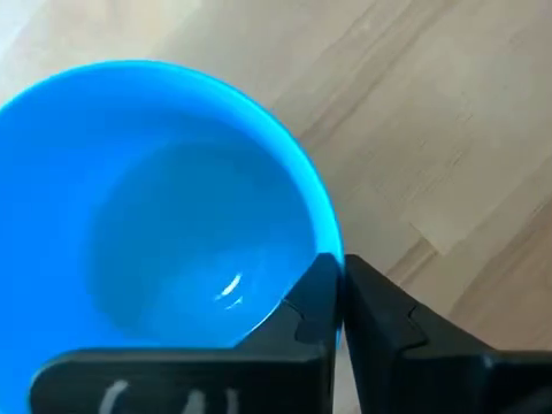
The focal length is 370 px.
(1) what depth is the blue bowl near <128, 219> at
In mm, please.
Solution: 149 millimeters.
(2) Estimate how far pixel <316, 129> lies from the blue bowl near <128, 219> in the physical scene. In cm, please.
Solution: 8.1 centimeters.
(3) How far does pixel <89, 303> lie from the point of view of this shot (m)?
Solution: 0.144 meters.
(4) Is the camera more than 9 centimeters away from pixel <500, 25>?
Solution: Yes.
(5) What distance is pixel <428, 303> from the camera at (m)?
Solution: 0.145 meters.
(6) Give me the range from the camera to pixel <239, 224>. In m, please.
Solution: 0.146 meters.
